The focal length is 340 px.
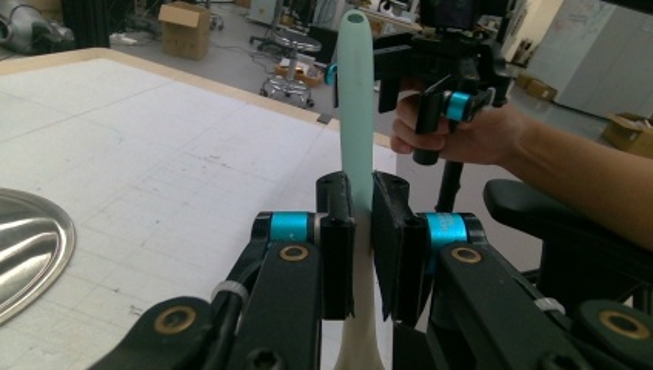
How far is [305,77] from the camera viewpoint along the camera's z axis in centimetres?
276.7

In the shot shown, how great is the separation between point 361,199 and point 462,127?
0.230 metres

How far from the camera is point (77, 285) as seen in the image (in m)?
0.207

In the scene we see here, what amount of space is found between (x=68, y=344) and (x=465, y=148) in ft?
1.050

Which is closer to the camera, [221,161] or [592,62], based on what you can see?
[221,161]

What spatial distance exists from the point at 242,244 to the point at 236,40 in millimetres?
3764

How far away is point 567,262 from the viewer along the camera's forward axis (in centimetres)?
35.1

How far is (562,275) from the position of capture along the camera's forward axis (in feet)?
1.170

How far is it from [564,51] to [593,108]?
76.3 centimetres

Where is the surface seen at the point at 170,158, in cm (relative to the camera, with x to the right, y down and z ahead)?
(-16.4, -2.8, 34.9)

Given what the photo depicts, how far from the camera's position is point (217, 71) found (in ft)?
8.637

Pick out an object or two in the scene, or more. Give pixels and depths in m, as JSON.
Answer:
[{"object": "spatula handle", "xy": [354, 116], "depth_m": 0.112}]

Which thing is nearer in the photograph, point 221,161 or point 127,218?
point 127,218

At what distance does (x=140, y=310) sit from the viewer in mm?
204

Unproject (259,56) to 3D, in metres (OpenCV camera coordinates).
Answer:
(-0.667, -1.274, 3.312)

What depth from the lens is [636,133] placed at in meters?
3.496

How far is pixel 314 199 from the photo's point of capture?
1.157 ft

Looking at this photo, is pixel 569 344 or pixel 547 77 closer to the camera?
pixel 569 344
